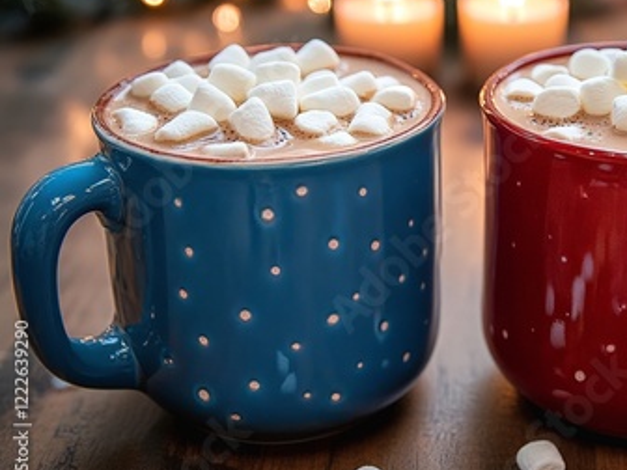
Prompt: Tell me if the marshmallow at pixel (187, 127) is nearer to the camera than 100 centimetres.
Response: yes

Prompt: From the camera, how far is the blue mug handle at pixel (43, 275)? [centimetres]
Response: Close to 47.9 centimetres.

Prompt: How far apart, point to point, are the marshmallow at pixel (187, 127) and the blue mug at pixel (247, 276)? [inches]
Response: About 1.8 inches, straight-line.

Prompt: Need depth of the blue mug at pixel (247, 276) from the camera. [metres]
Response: It's roughly 0.479 metres from the lens.

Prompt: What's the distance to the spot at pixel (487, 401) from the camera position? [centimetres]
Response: 54.2 centimetres from the camera.

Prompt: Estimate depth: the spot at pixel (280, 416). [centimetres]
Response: Its depth is about 49.9 centimetres.

